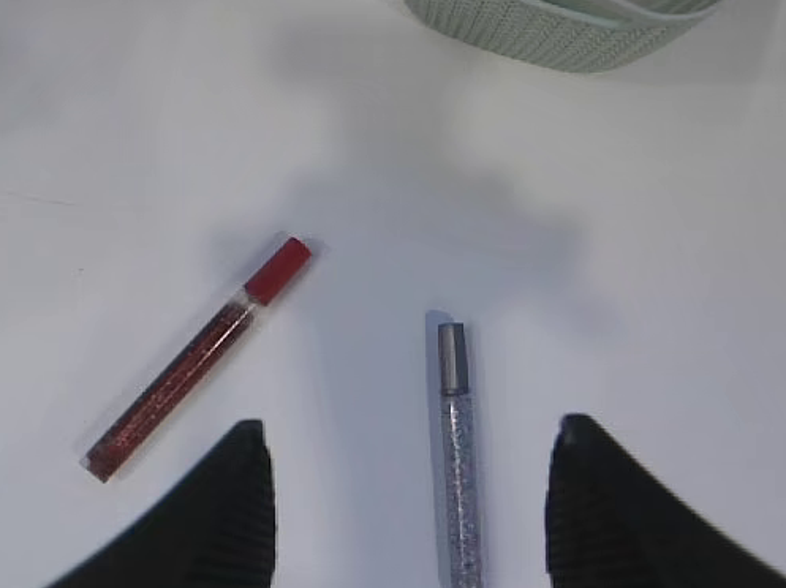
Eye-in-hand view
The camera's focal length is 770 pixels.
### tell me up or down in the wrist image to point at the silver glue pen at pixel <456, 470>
I'd say down.

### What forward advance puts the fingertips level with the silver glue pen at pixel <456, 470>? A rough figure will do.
Around 18 cm to go.

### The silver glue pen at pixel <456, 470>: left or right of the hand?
Right, I think.

